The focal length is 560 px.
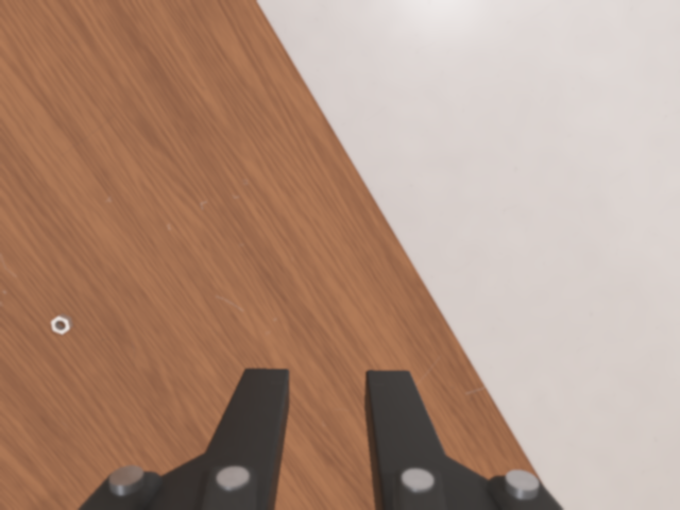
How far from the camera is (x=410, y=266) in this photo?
337 millimetres

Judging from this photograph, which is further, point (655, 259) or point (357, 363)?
point (655, 259)

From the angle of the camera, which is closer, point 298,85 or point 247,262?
point 298,85

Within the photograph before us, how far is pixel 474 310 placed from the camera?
1.31m

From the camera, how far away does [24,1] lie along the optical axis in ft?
0.96

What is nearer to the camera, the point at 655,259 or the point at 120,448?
the point at 120,448

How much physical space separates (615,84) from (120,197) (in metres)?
1.18

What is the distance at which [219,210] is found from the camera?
1.065 ft

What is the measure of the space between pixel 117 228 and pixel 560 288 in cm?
118.1

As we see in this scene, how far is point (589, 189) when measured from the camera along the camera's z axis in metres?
1.25

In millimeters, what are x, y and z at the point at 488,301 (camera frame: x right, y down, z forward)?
(347, 108, 1311)

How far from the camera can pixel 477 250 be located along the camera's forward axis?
4.198 ft

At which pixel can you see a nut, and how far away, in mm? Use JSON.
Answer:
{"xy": [58, 326], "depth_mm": 336}

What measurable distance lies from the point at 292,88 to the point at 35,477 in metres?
0.30

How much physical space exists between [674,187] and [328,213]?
1.21 metres

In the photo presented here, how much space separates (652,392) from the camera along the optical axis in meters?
1.39

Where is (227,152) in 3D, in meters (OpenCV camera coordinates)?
(-0.063, -0.058, 0.317)

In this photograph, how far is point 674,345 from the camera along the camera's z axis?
4.453ft
